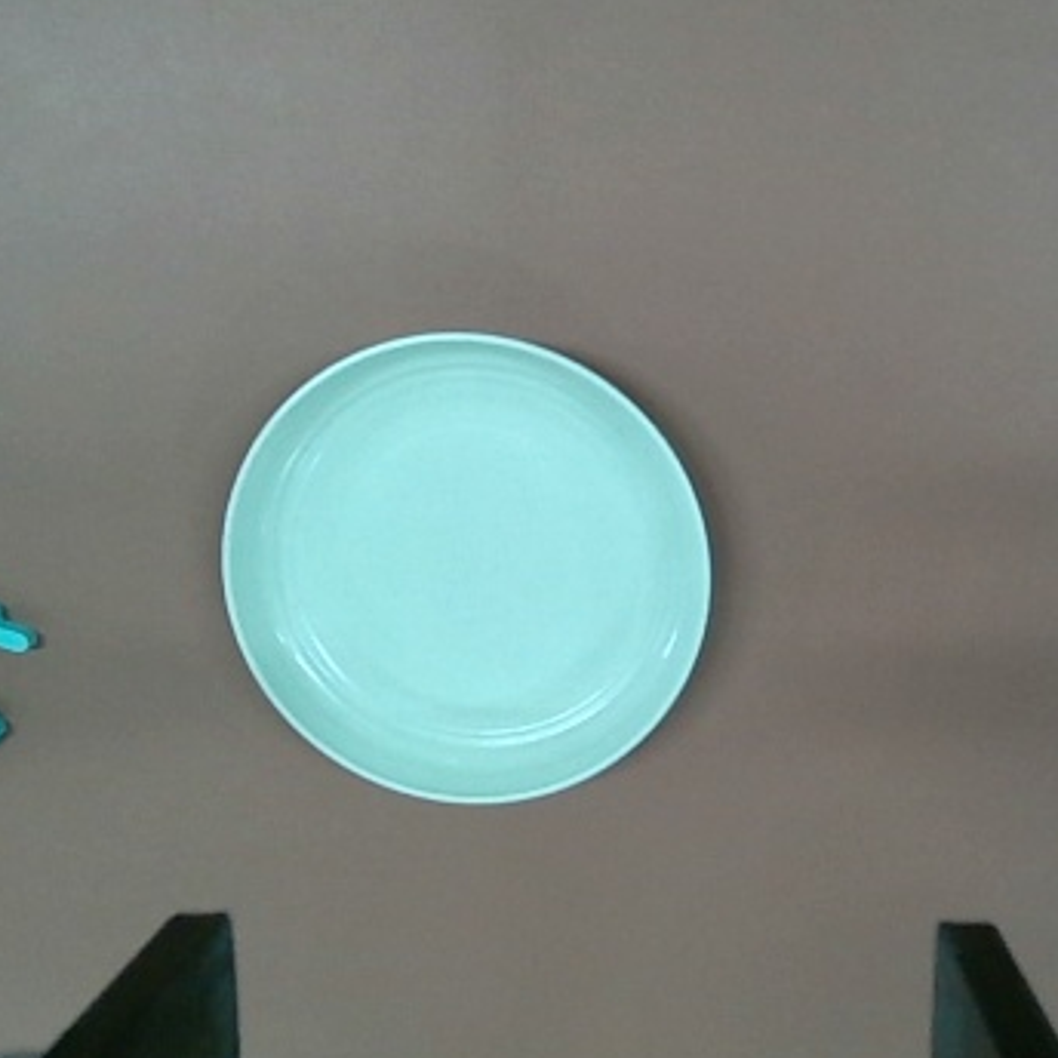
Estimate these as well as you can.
To fit around the blue plate near (465,542), the fingers should spread 7.8 inches.
